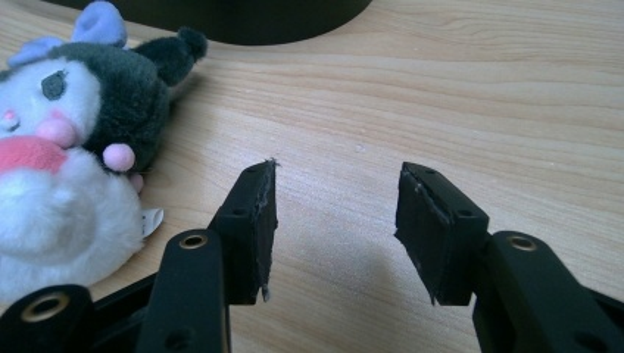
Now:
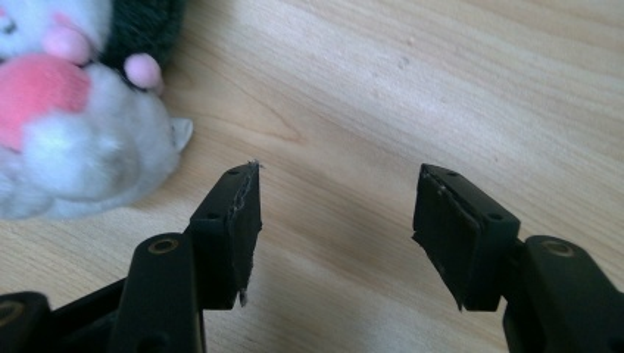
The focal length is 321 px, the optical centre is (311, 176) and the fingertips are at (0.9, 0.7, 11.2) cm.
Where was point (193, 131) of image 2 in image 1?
[163, 220]
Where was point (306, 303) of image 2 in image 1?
out of view
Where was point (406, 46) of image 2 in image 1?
[359, 135]
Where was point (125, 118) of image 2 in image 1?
[91, 187]
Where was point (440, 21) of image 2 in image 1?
[385, 115]
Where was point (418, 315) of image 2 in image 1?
out of view
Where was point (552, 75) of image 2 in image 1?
[496, 144]
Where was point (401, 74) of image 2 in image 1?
[357, 156]
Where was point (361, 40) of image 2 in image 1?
[319, 136]
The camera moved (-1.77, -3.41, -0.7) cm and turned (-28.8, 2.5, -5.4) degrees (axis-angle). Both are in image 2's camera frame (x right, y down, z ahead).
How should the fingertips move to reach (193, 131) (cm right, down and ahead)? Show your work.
Match in image 1: (163, 220)
Lens distortion: small
Without the rotation = (163, 220) rotated by (28.8, -2.5, 5.4) degrees = (138, 35)
Disparity in y = 35 - 131 = -96 px
Pixels from centre = 35 - 176 = -141 px
Depth = (focal length * move down - pixels from centre * move ahead) / disparity = (321 * (-3.41) - (-141) * (-0.7)) / (-96) = (-1094.61 - 98.7) / (-96) = -1193.31 / (-96) = 12.4 cm
Right of the camera = (x - centre x) * depth / focal length = (193 - 311) * 12.4 / 321 = -4.6 cm
Down from the camera = (y - centre y) * depth / focal length = (131 - 176) * 12.4 / 321 = -1.7 cm
Offset = (right, down, depth) - fingertips = (-4.6, -1.7, 12.4) - (0.9, 0.7, 11.2) = (-5.5, -2.4, 1.2) cm
Between the fingers? no
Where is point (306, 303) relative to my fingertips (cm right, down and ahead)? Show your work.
Match in image 1: out of view, so can't triangulate
Depth: about 12.6 cm
Right of the camera = (x - centre x) * depth / focal length = (306 - 311) * 12.6 / 321 = -0.2 cm
Down from the camera = (y - centre y) * depth / focal length = (303 - 176) * 12.6 / 321 = 5.0 cm
Offset = (right, down, depth) - fingertips = (-0.2, 5.0, 12.6) - (0.9, 0.7, 11.2) = (-1.1, 4.3, 1.4) cm
Between the fingers? no
